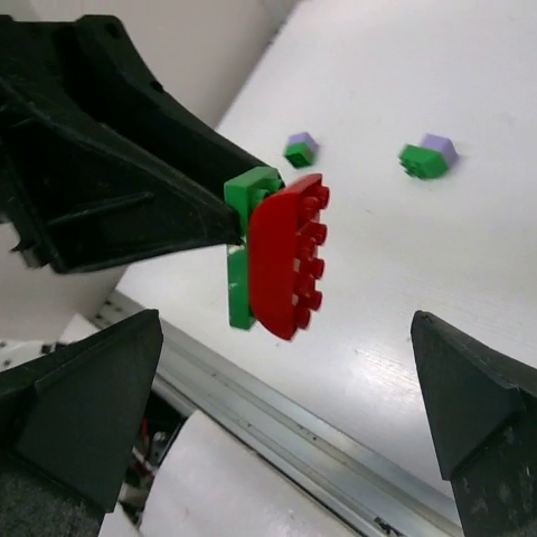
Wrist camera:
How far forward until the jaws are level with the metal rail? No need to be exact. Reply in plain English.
Around 3 inches forward.

